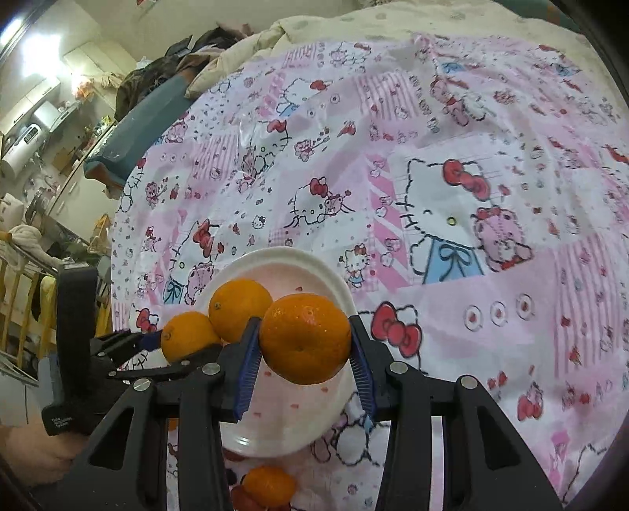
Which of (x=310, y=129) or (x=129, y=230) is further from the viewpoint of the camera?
(x=129, y=230)

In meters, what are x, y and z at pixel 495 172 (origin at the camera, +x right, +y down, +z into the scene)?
(0.185, -0.087, 0.169)

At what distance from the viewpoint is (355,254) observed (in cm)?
21.3

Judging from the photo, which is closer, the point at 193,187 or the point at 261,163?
the point at 261,163

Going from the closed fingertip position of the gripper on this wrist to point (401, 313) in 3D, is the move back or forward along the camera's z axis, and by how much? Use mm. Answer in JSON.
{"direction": "forward", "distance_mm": 43}

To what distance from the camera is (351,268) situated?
0.21 m

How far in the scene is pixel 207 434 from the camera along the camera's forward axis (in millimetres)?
47

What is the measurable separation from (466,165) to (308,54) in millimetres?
467

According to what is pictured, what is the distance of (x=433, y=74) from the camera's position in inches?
8.49

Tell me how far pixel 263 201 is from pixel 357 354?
0.23m

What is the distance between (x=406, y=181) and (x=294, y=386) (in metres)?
0.22

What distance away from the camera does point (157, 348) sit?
20.3 centimetres

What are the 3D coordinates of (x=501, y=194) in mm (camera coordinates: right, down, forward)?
(179, -61, 160)

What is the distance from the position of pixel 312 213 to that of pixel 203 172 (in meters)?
0.25

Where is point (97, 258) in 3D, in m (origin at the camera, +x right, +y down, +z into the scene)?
(-1.801, -0.025, 1.538)

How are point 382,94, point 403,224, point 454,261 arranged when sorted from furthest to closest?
point 382,94 → point 403,224 → point 454,261

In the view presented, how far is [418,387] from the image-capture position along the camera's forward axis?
6.3 cm

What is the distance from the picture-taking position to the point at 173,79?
0.51 meters

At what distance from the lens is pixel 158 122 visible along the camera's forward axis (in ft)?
1.47

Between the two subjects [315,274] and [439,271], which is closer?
[439,271]

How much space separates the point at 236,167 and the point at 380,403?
397mm

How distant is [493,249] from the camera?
151 millimetres

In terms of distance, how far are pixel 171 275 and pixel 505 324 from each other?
1.249ft

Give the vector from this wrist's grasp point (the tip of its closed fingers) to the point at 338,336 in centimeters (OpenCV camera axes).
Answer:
(1.3, -0.6, -3.4)

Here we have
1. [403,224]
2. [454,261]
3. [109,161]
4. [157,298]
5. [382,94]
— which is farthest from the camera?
[109,161]

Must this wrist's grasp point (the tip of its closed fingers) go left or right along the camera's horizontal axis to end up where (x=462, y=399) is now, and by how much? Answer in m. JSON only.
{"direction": "right", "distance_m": 0.048}

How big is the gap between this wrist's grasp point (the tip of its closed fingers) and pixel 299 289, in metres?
0.10
